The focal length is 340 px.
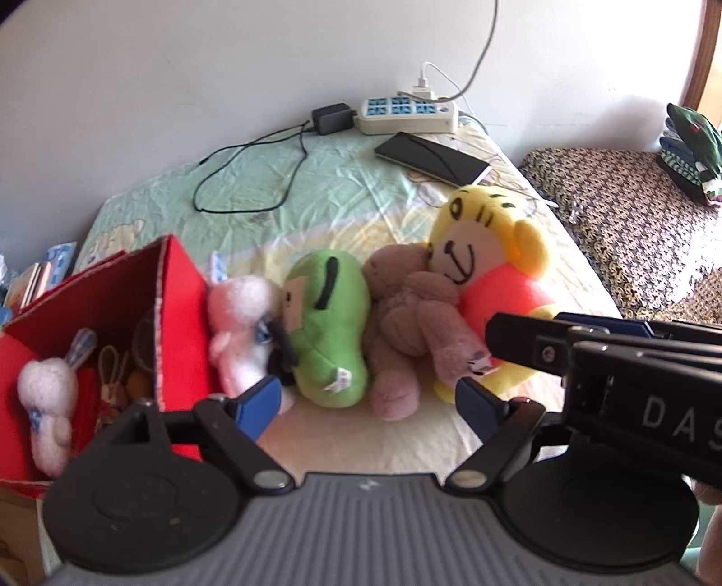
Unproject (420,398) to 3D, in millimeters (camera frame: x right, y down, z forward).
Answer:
(42, 86, 280)

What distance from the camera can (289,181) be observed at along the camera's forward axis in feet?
1.546

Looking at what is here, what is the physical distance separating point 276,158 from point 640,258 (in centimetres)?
69.4

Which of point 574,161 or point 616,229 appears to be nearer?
point 616,229

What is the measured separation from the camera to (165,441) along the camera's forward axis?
6.9cm

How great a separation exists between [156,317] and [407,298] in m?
0.192

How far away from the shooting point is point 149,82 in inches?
15.73

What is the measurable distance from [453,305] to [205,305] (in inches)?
8.55

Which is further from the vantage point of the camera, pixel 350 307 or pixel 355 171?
pixel 355 171

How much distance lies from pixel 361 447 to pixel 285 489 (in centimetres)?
22.0

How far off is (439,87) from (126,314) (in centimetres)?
63.3

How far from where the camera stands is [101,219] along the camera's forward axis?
1.649 ft

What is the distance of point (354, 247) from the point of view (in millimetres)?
383

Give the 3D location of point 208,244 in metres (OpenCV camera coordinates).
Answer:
(-0.223, -0.075, 0.415)

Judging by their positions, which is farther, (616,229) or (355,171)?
(616,229)

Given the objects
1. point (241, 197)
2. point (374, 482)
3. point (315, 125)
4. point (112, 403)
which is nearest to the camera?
point (374, 482)

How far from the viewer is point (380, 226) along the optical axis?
0.399 m

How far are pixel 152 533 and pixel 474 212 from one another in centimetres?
27.0

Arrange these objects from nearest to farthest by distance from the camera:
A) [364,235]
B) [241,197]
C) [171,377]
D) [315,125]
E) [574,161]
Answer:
[171,377] < [364,235] < [241,197] < [315,125] < [574,161]

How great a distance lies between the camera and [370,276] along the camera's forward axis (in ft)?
0.976

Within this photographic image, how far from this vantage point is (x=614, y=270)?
493mm

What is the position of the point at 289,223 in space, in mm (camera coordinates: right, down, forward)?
(-108, -99, 418)

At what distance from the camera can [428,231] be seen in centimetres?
38.9
